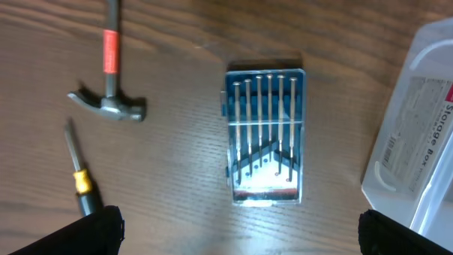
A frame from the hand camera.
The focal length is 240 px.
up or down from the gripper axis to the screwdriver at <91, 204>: down
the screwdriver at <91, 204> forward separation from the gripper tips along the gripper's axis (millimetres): 125
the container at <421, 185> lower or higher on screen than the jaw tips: higher
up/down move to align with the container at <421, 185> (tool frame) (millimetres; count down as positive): +22
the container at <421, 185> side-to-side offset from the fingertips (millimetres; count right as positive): +113
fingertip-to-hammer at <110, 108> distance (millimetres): 181
